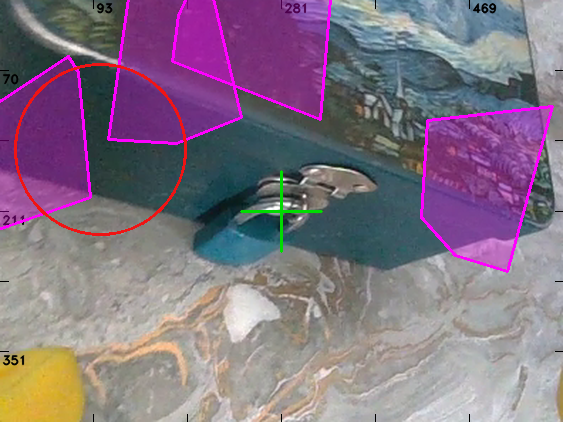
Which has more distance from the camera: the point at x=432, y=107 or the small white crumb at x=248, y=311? The small white crumb at x=248, y=311
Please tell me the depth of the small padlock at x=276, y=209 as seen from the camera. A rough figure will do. 16 cm
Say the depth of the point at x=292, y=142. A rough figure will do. 13 cm
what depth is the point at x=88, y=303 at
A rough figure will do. 17 cm
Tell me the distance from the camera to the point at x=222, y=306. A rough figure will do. 19 cm
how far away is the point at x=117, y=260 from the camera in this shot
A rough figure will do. 17 cm
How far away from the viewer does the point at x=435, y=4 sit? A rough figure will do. 18 cm
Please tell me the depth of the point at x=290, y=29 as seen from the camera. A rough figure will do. 14 cm
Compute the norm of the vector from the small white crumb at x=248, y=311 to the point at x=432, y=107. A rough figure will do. 9 cm
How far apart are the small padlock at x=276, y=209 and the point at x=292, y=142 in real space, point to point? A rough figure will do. 3 cm
